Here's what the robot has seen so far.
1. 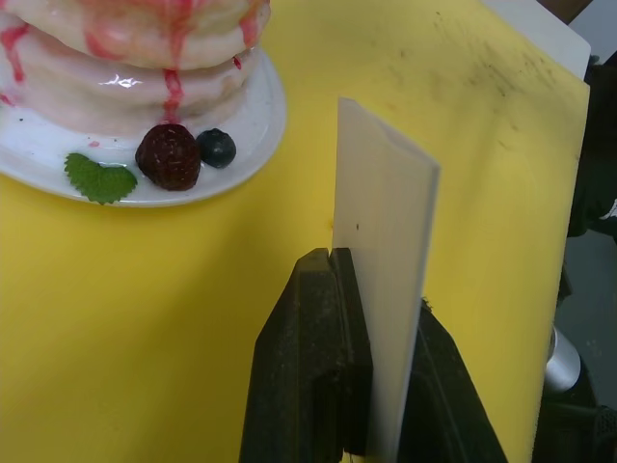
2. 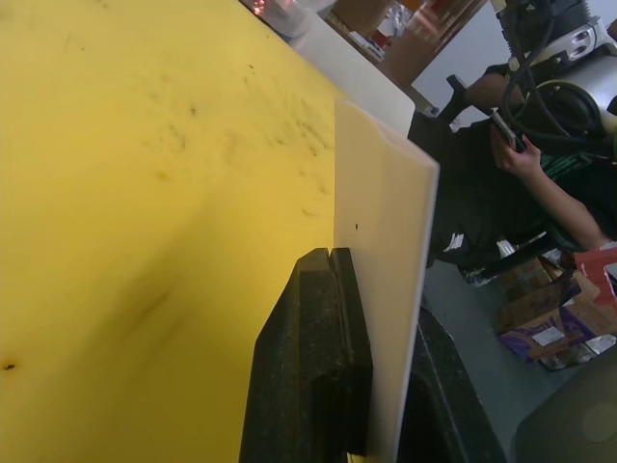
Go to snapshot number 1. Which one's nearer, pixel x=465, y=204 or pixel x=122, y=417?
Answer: pixel x=122, y=417
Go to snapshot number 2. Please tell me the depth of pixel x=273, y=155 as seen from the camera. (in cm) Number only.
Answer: 24.7
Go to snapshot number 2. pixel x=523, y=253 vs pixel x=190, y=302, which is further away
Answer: pixel x=523, y=253
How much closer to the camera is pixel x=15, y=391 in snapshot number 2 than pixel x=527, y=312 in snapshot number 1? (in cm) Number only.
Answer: 7.2
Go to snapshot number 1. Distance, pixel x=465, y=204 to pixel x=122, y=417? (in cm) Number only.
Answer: 17.3
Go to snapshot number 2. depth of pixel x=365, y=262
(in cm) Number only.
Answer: 6.7
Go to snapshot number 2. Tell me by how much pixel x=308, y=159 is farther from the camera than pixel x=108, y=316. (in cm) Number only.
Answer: 14.3
